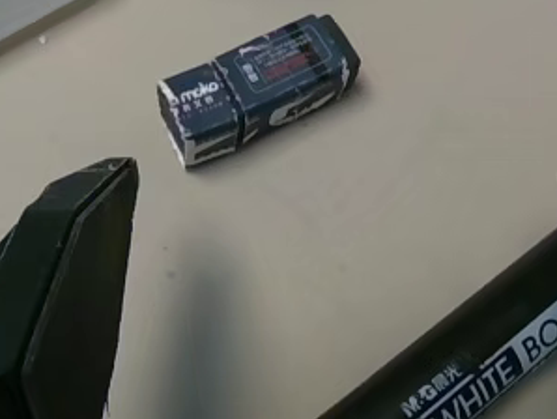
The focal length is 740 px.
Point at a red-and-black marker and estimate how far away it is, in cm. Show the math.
Position in the image: (501, 333)
Edges: (418, 339), (476, 416)
Apparent span = √((476 - 418)² + (416 - 339)²) = 96 px
True span ≈ 1.7 cm
Distance from the camera = focal length × true span / apparent span = 740 × 1.7 / 96 = 13.1 cm
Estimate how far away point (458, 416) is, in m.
0.136
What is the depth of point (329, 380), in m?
0.144
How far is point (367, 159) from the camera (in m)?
0.164
